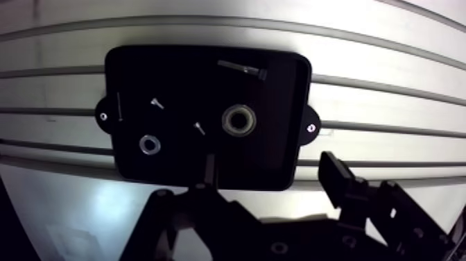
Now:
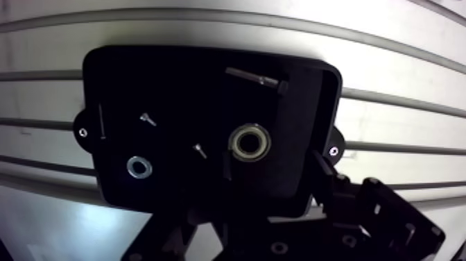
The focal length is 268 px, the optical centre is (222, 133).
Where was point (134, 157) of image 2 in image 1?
[146, 136]
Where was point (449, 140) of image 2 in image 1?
[425, 121]
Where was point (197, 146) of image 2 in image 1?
[197, 124]
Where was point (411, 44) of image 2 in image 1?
[377, 36]
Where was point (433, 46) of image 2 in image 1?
[399, 37]
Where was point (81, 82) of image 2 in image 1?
[103, 75]
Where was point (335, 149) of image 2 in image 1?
[312, 126]
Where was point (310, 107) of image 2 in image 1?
[287, 91]
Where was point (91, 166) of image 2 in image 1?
[110, 146]
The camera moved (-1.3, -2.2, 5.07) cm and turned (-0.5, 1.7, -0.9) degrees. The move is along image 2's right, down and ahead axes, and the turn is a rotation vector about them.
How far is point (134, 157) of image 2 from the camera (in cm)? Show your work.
Match in image 1: (146, 136)
Lens distortion: small
Without the rotation = (146, 136) rotated by (0.5, -1.7, 0.9) degrees = (137, 132)
Shift in y = 132 - 157 = -25 px
Pixels from centre = 132 - 133 = -1 px
Depth = (focal length * move down - pixels from centre * move ahead) / shift = (268 * (-2.2) - (-1) * 5.07) / (-25) = (-589.6 - (-5.07)) / (-25) = -584.53 / (-25) = 23.4 cm
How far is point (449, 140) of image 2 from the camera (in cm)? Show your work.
Match in image 1: (425, 121)
Lens distortion: too large to triangulate
Depth by eye ≈ 23.1 cm
